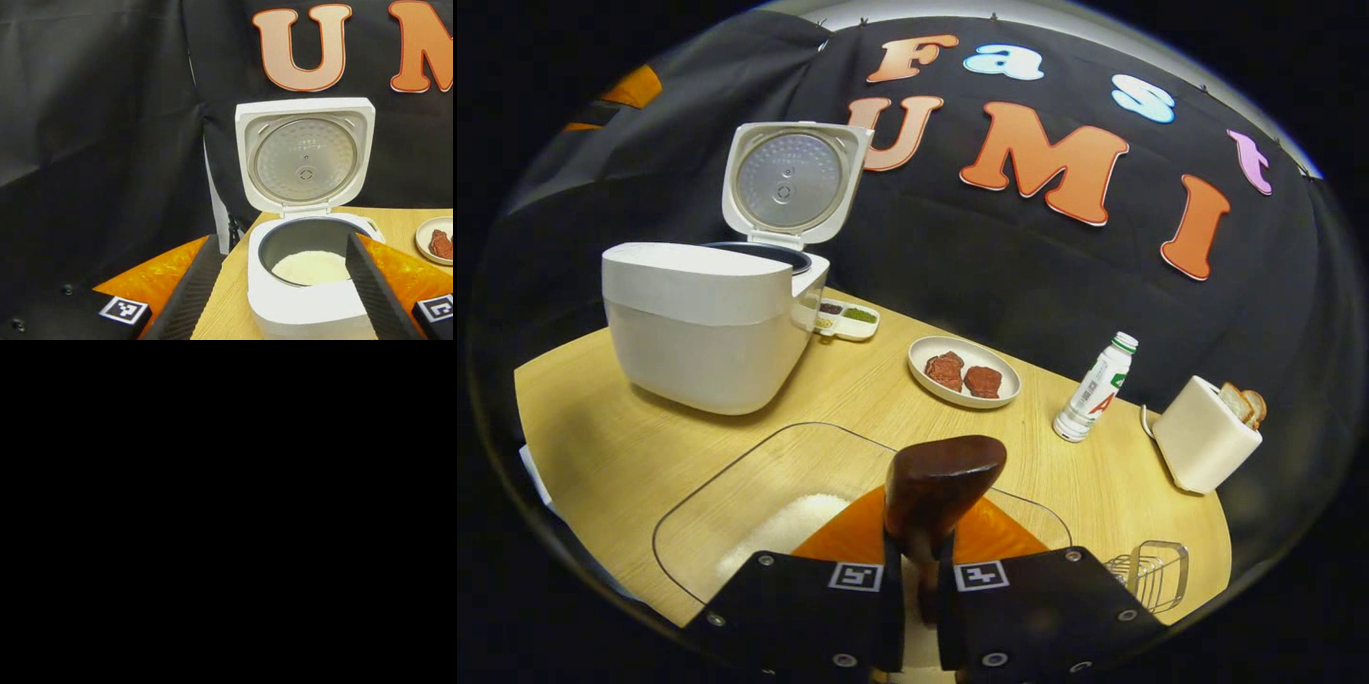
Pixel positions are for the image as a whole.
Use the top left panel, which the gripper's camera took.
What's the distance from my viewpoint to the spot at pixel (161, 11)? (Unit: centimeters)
79.2 centimeters
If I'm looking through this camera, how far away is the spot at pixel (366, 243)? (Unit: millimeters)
125 millimeters
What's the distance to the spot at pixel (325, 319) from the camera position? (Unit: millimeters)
256 millimeters
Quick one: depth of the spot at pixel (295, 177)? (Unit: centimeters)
48.7 centimeters
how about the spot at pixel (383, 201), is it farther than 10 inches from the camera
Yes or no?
yes
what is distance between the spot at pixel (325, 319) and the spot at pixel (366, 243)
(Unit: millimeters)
209 millimeters
